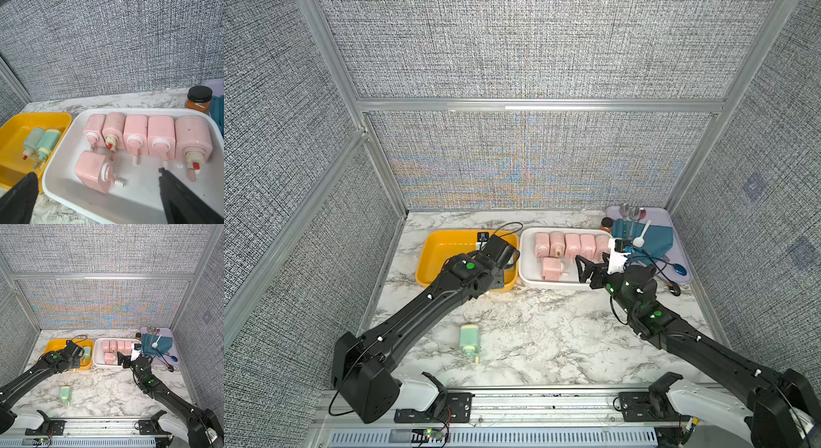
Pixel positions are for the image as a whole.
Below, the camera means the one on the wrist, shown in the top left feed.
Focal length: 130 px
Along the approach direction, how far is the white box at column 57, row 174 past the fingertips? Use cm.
Around 15.9cm
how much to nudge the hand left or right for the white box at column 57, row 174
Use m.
0.109m to the left
